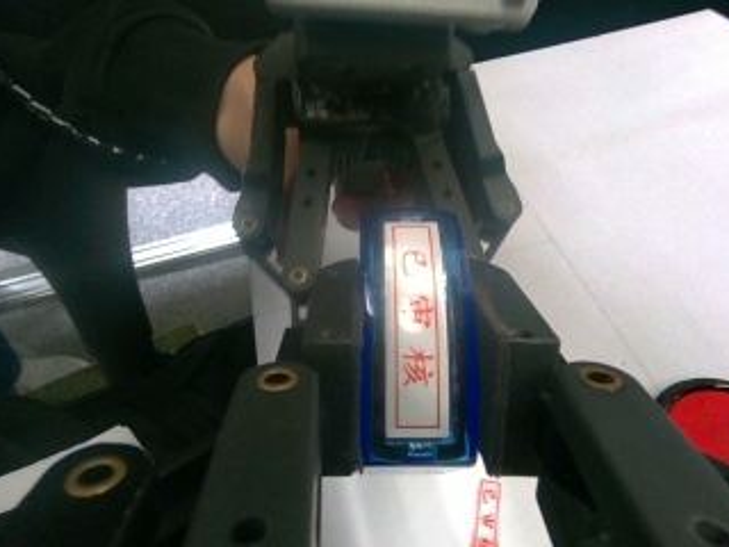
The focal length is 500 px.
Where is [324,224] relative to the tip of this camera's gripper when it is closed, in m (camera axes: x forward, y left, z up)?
(0.041, 0.021, 0.022)

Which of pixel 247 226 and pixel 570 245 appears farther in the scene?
pixel 570 245

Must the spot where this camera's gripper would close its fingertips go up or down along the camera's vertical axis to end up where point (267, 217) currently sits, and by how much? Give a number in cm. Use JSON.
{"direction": "up", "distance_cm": 2.4}

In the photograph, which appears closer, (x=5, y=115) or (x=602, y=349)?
(x=602, y=349)

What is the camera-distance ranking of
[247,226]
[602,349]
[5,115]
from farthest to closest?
1. [5,115]
2. [602,349]
3. [247,226]

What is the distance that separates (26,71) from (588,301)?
351 mm

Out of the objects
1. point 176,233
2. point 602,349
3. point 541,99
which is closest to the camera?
point 602,349

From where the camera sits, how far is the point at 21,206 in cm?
32.4

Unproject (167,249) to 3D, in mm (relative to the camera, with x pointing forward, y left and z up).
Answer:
(1384, 552, 67)

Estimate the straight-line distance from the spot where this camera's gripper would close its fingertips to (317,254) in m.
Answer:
0.043

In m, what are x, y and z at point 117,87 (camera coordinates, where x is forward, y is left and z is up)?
(0.259, 0.130, 0.098)

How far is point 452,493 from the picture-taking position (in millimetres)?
226

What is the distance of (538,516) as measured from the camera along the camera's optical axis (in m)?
0.215

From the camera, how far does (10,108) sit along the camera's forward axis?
0.946 ft

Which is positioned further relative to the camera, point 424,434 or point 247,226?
point 247,226

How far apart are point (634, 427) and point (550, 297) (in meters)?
0.246

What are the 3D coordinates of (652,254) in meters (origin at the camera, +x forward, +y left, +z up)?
(0.305, -0.178, 0.012)

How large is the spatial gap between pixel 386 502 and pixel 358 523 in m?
0.015

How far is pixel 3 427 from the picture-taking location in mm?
308

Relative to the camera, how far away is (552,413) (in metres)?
0.069

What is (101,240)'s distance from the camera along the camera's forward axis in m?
0.410

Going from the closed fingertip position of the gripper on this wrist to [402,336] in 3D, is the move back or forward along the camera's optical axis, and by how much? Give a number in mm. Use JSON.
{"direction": "back", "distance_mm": 30}

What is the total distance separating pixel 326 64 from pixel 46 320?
4.654 ft

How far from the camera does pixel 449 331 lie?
0.272 feet

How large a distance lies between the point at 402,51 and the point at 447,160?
40mm

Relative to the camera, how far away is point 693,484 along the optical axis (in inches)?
1.99

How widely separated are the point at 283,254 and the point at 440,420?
91 millimetres
